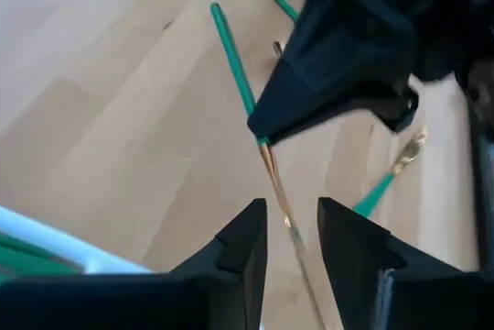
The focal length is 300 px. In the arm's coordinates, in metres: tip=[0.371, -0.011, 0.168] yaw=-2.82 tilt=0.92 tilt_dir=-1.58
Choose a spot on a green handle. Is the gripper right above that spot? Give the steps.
Green handle: at (365, 206)
Going straight down, the gripper lands at: (195, 278)
Gap right in the picture ≈ 0.185 m
Gap up in the picture ≈ 0.088 m
Picture right, in the arm's axes = (cos(yaw), sin(yaw)) = (cos(-2.82), sin(-2.82)) = (-0.949, -0.316)
Picture up, in the arm's axes = (-sin(yaw), cos(yaw)) = (0.316, -0.949)
Move = gap right × picture right + gap up × picture up = 0.185 × (-0.949, -0.316) + 0.088 × (0.316, -0.949) = (-0.148, -0.142) m
New position = tip + move = (0.371, -0.011) + (-0.148, -0.142) = (0.223, -0.153) m
Distance to move = √((-0.148)² + (-0.142)²) = 0.205 m
Lined up (within 0.02 m)? 0.205 ≥ 0.02, so no
